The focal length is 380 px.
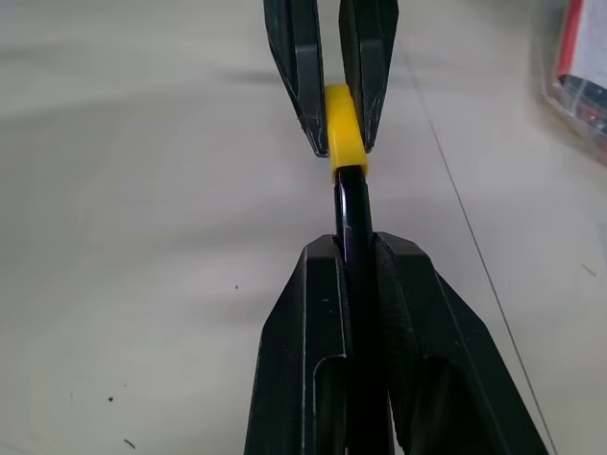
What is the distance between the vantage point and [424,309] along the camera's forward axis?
0.064 metres

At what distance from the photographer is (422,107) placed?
0.305 meters

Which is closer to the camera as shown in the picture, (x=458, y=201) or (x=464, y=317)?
(x=464, y=317)

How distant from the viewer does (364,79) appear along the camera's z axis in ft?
0.362

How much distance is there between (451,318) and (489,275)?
222mm

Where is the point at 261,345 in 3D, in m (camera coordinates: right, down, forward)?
(-0.007, 0.020, 0.065)

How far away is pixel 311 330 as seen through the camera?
0.202ft

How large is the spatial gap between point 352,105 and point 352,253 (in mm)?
48

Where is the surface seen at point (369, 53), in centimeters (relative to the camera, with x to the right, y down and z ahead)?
(1.9, -5.1, 11.0)

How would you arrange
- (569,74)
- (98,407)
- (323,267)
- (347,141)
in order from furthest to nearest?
1. (569,74)
2. (98,407)
3. (347,141)
4. (323,267)

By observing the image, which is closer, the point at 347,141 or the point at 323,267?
the point at 323,267

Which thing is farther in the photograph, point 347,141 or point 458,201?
point 458,201

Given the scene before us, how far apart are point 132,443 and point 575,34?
1.266ft

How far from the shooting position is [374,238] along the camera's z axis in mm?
93

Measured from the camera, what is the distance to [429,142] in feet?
0.961

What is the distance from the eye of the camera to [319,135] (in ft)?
0.364

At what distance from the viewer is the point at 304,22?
0.353ft

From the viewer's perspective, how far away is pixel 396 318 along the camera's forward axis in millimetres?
69

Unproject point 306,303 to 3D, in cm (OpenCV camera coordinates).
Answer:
(0.1, 1.3, 6.6)

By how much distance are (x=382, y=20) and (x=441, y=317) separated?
0.090 m

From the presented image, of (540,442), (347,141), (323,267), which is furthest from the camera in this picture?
(347,141)
